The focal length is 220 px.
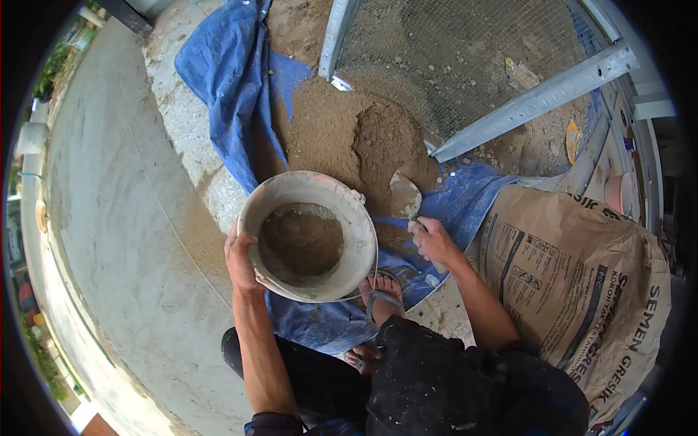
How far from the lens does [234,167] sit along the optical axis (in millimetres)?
427

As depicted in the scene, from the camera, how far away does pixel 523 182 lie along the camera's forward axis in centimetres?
55.7

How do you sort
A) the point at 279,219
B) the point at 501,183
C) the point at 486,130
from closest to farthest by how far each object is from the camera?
the point at 486,130 < the point at 279,219 < the point at 501,183

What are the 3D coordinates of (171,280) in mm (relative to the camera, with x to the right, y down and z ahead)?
(-630, 202, 580)

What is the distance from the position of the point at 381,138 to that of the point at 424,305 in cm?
47.9

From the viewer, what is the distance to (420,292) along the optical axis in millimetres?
590

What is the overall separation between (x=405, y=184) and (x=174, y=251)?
29.24 inches

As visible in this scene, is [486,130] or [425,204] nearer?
[486,130]

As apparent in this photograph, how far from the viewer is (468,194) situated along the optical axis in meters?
0.563

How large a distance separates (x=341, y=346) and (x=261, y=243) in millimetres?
385

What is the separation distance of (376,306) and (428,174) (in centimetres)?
36.2

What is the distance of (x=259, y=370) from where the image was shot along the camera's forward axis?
0.277 m

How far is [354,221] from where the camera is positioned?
0.475m

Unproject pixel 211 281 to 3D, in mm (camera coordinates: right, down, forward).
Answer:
(-431, 179, 580)

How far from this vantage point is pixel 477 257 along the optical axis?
23.34 inches

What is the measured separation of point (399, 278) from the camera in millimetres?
589

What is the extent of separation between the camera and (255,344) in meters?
0.292

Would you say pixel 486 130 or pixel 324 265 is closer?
pixel 486 130

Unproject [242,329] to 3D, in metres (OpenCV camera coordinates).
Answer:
(-0.169, 0.168, 0.293)

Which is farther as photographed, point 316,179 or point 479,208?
point 479,208

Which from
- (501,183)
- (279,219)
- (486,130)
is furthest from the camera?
(501,183)

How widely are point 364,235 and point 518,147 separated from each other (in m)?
0.547

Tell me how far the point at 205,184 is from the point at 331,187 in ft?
1.276
